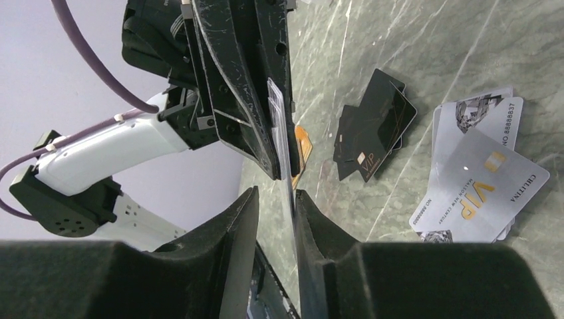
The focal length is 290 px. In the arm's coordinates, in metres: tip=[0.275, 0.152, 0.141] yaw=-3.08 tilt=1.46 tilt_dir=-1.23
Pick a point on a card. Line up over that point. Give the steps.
Card: pixel (490, 179)
Where the gripper would land: (452, 213)
Gap right in the image ~ 0.031 m
Gap up in the image ~ 0.013 m
Image right, in the arm's axes = (cos(yaw), sin(yaw)) = (cos(-3.08), sin(-3.08)) = (-0.998, -0.062)
Image up, in the arm's axes = (-sin(yaw), cos(yaw)) = (0.062, -0.998)
Move = gap right * image right + gap up * image up = 0.031 * (-0.998, -0.062) + 0.013 * (0.062, -0.998) = (-0.030, -0.015) m
Target = tip + move = (0.275, 0.152) + (-0.030, -0.015) = (0.245, 0.137) m
Length of the move = sqrt((-0.030)**2 + (-0.015)**2) = 0.034 m
Lined up to begin with (within 0.02 m)? 0.034 >= 0.02, so no
